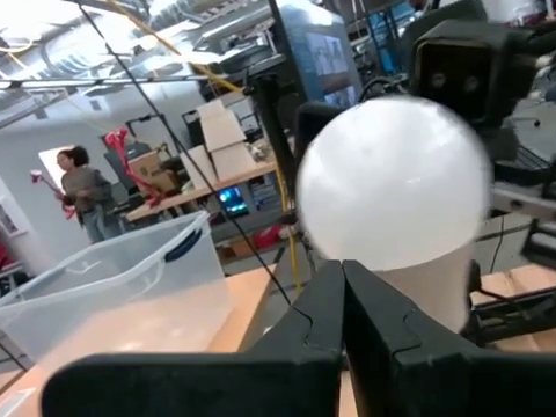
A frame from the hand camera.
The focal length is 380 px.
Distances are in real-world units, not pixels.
Operator: Give me the direct distance from the point at 50,331 to the point at 286,117. Tell me briefly.
Robot: Around 71.7 centimetres, point to point.
Operator: If you measured from the camera, would the point at 50,331 or the point at 286,117 be closer? Answer in a sentence.
Robot: The point at 50,331 is in front.
Operator: I'd like to know the distance between the point at 188,231 and the point at 74,295. Tell me briefly.
Robot: 23.7 centimetres
Operator: How far is the point at 181,206 from where the picture was taken? Tell me briefly.
Robot: Depth: 259.9 centimetres.
Operator: Who is nearer to the camera, the point at 74,295 or the point at 261,309? Tell me briefly.
Robot: Going with the point at 74,295.
